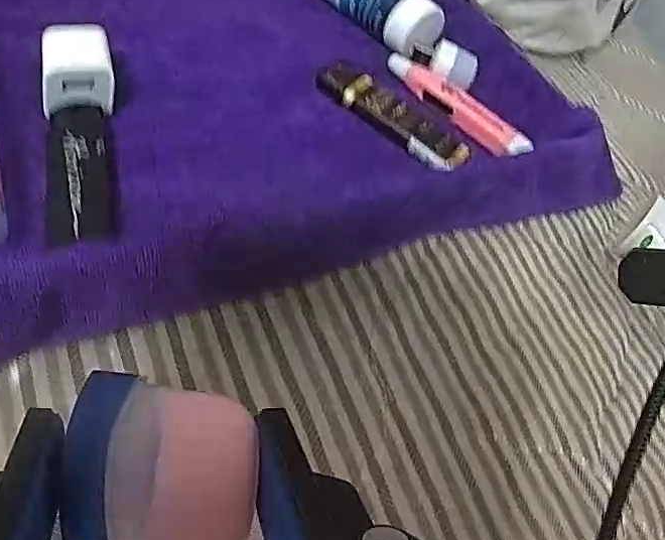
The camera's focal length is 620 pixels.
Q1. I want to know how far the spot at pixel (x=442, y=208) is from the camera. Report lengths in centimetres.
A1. About 23.4 centimetres.

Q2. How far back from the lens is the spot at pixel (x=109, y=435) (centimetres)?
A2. About 10.1 centimetres.

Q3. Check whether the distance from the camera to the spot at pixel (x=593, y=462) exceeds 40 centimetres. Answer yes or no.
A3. No.

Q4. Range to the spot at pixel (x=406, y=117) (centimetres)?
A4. About 27.8 centimetres.

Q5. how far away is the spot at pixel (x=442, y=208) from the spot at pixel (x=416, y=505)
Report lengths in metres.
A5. About 0.108 metres.

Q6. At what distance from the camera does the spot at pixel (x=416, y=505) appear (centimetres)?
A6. About 18.5 centimetres.

